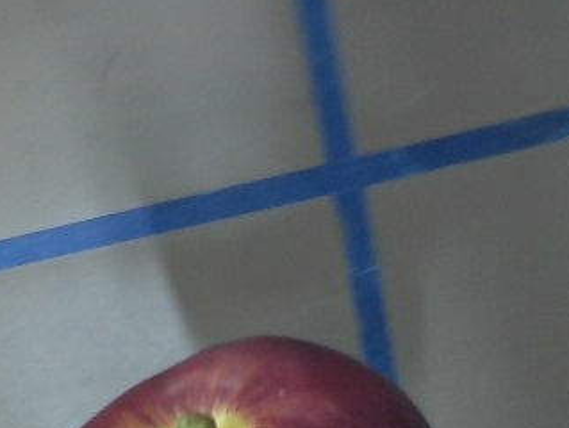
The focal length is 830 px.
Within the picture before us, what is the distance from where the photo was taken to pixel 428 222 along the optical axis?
0.275 meters

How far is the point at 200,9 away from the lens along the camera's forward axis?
10.43 inches

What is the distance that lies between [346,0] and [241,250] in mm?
87

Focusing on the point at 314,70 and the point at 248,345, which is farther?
the point at 314,70

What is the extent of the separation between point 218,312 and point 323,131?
69 millimetres

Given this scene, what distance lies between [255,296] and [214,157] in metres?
0.048

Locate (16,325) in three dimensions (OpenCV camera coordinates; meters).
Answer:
(-0.091, 0.038, 0.273)

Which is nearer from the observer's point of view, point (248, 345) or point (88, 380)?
point (248, 345)

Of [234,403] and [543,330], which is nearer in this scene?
[234,403]

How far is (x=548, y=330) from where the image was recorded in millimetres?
280

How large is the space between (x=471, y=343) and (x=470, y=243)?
3.3 centimetres

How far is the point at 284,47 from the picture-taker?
0.267 meters

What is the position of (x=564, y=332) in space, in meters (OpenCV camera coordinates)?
(0.090, 0.038, 0.281)

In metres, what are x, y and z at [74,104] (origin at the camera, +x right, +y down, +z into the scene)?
(-0.069, -0.036, 0.266)

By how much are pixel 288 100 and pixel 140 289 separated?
0.261 ft

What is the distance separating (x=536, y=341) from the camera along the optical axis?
0.921 ft

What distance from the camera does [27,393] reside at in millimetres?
276

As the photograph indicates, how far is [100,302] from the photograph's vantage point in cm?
27.4

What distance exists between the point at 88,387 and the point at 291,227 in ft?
0.289

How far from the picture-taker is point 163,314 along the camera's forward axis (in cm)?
27.5

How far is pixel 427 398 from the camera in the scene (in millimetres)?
282
